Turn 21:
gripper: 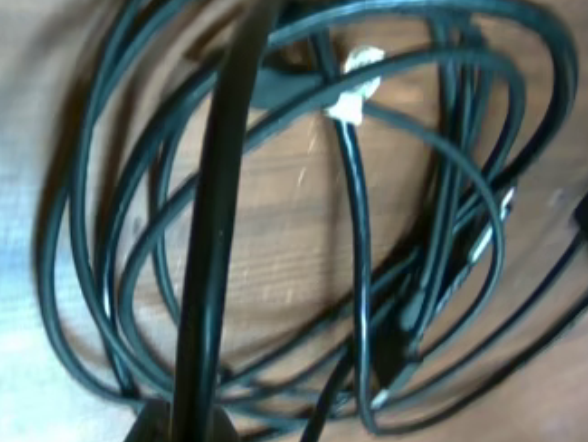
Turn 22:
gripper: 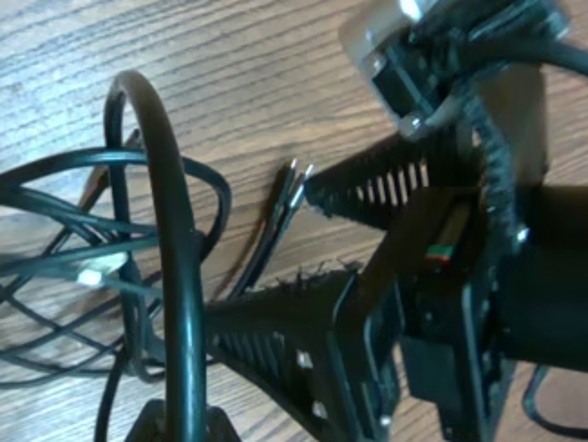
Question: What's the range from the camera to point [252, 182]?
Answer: approx. 14.2 inches

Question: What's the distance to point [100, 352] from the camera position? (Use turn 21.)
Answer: approx. 6.5 inches

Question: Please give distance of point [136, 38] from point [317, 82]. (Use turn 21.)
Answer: approx. 1.8 inches

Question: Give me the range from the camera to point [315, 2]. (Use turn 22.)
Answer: approx. 15.1 inches

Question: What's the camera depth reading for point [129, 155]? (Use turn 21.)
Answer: approx. 5.3 inches

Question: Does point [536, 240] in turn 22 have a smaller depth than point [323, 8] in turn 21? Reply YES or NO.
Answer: NO

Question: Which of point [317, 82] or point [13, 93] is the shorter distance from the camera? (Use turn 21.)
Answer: point [13, 93]

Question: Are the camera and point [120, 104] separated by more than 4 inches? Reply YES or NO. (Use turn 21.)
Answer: YES

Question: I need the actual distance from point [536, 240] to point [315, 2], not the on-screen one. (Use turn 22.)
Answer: approx. 10.1 inches

